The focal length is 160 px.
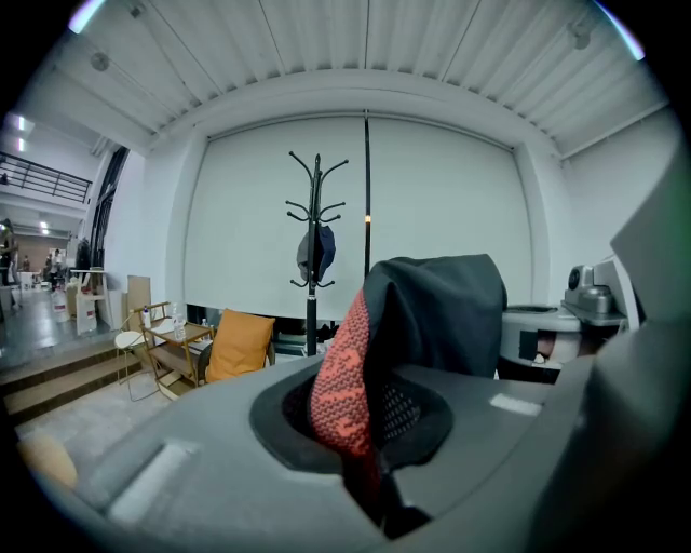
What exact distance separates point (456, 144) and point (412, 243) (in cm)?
119.2

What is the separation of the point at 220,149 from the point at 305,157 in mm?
1035

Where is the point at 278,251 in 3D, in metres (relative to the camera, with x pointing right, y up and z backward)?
(-0.518, 0.178, -1.186)

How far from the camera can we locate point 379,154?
1.167 meters

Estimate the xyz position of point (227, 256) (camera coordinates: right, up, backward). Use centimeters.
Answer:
(-100.6, 15.2, -120.3)

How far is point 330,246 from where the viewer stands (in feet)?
2.469

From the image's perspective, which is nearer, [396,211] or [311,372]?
[311,372]

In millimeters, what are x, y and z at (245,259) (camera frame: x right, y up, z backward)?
(-810, 118, -1196)

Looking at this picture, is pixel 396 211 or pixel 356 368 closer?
pixel 356 368

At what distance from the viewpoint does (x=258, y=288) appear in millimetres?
1186

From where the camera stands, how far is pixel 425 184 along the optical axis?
3.788 feet

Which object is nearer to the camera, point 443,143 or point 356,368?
point 356,368

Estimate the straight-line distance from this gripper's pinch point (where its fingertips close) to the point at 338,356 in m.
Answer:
0.041

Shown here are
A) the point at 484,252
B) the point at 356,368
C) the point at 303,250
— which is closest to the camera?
the point at 356,368

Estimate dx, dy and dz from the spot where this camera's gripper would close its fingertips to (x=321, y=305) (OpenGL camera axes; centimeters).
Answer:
(-18.7, -17.2, -105.7)

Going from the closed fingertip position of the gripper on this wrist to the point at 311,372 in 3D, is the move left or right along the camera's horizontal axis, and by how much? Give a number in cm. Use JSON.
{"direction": "left", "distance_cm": 2.6}

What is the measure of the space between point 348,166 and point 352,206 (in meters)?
0.361

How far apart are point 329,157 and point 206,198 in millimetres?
1245

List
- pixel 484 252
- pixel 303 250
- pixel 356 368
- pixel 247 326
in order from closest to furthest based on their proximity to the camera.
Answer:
pixel 356 368, pixel 303 250, pixel 247 326, pixel 484 252

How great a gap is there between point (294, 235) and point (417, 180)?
42.50 inches

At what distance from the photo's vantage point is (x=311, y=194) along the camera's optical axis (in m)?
0.766

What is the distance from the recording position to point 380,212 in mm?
1162

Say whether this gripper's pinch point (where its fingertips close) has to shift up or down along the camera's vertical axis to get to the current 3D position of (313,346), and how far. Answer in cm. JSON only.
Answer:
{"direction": "down", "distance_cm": 31.4}

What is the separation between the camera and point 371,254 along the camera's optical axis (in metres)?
1.161

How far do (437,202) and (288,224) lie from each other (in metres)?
1.197

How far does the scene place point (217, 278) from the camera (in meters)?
1.204

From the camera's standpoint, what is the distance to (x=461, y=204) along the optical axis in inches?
45.14
